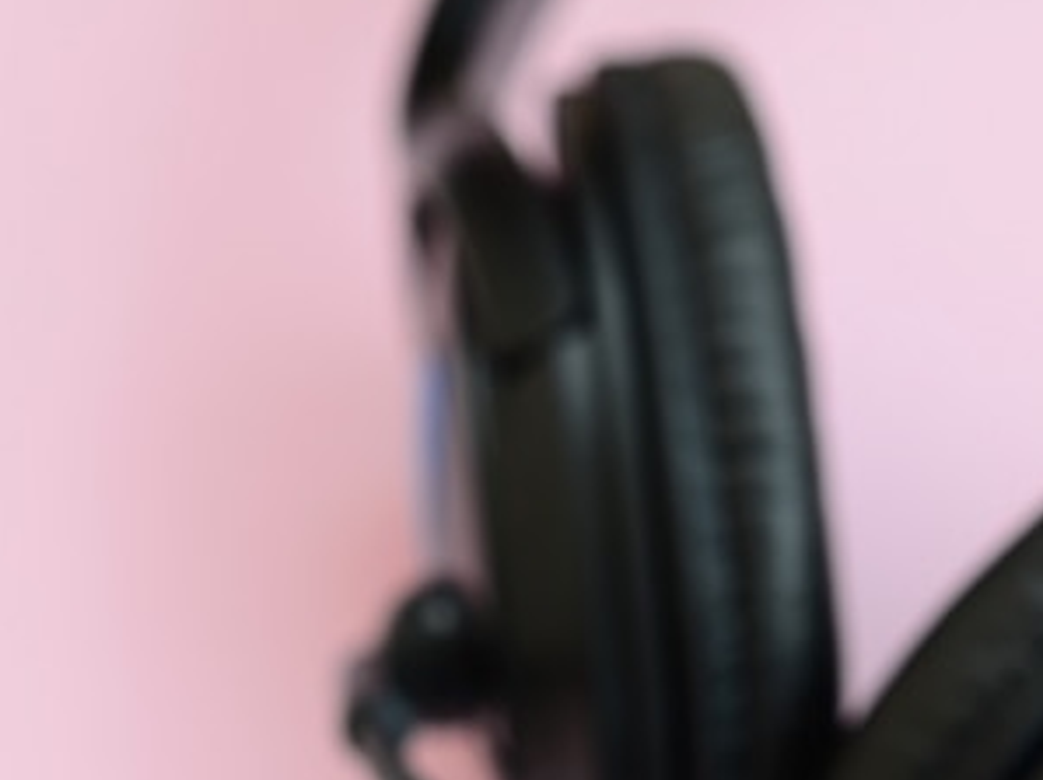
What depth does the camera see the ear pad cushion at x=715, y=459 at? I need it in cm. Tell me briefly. From the viewpoint of this photo, the ear pad cushion at x=715, y=459 is 35.3 centimeters away.
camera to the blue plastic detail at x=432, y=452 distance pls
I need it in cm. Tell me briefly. The z-distance from the camera to the blue plastic detail at x=432, y=452 is 38.5 centimeters.
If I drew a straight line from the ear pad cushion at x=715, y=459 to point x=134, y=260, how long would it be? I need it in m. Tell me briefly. From the ear pad cushion at x=715, y=459 to point x=134, y=260 it is 0.119 meters.
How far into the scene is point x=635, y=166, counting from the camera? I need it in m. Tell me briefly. Relative to the camera, point x=635, y=166 sits at a depth of 0.359 meters.
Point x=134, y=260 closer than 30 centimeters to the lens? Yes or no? no
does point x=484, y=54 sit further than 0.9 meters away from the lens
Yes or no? no
